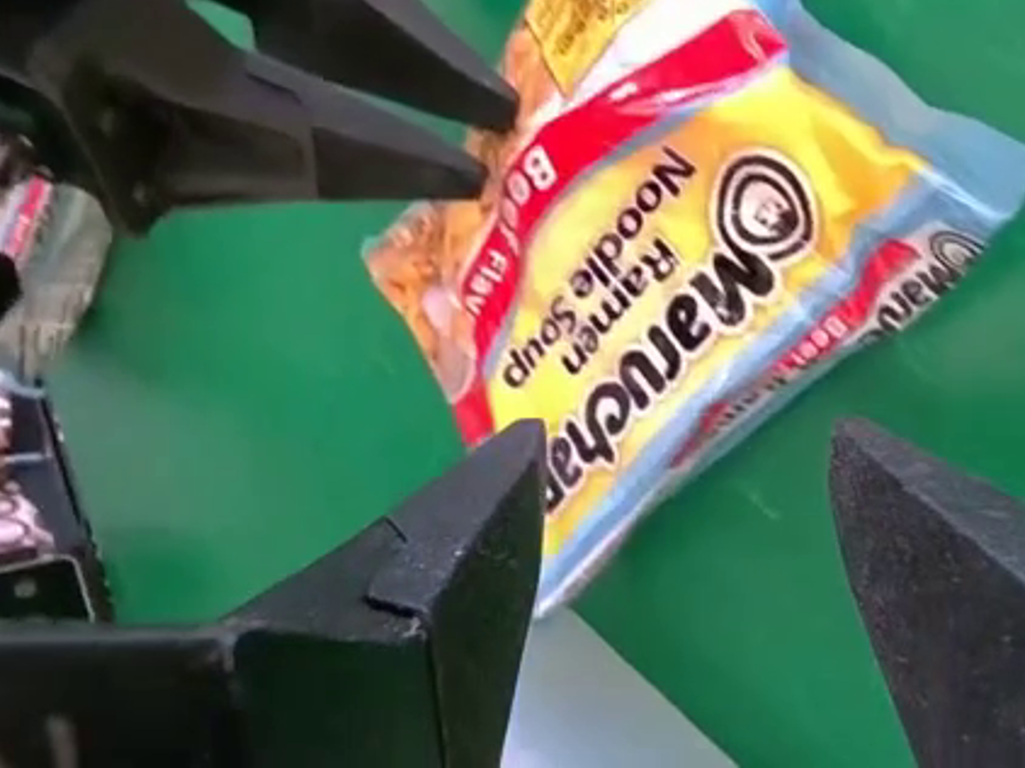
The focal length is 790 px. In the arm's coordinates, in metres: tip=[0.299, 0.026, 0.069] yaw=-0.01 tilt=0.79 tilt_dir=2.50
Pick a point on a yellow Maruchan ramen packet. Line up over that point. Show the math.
Yellow Maruchan ramen packet: at (737, 210)
Going straight down, the gripper lands at: (902, 440)
Error right in the image: about -0.020 m
Error up in the image: about 0.047 m
Image right, in the arm's axes = (cos(yaw), sin(yaw)) = (cos(-0.01), sin(-0.01)) = (1.000, -0.010)
Image up, in the arm's axes = (-sin(yaw), cos(yaw)) = (0.010, 1.000)
Move = error right * image right + error up * image up = -0.020 * (1.000, -0.010) + 0.047 * (0.010, 1.000) = (-0.020, 0.047) m
Target = tip + move = (0.299, 0.026) + (-0.020, 0.047) = (0.279, 0.073) m
Length of the move = sqrt((-0.020)^2 + 0.047^2) = 0.051 m
Lined up before moving (within 0.02 m)? 0.051 >= 0.02, so no
